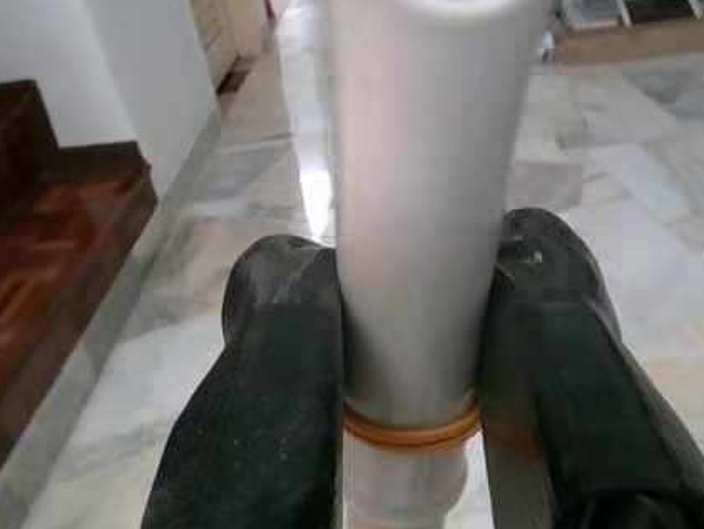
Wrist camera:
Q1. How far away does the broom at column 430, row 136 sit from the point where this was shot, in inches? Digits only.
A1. 2.7

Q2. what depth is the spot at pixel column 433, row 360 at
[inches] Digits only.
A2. 3.4

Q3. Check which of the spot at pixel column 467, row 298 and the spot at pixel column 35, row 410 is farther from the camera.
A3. spot at pixel column 35, row 410

